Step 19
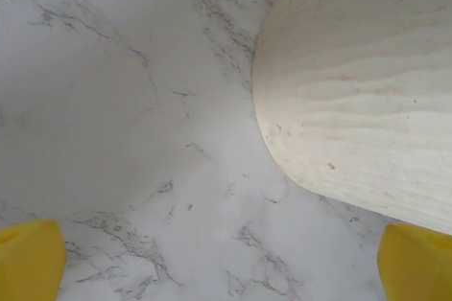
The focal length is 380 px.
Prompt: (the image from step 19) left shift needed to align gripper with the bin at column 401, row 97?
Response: nope

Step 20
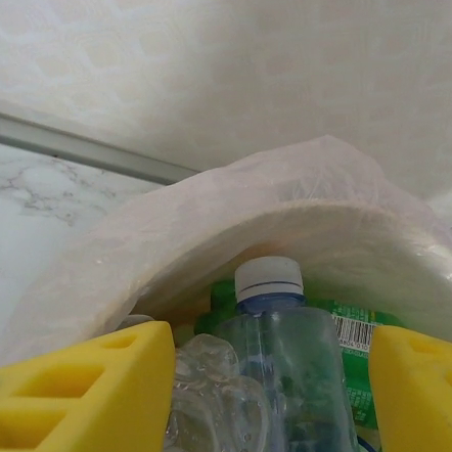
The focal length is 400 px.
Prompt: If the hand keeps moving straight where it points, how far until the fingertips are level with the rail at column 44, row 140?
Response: 12.5 in

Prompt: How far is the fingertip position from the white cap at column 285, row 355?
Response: 2.8 in

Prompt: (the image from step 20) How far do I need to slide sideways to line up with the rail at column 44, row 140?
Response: left by 9.2 in

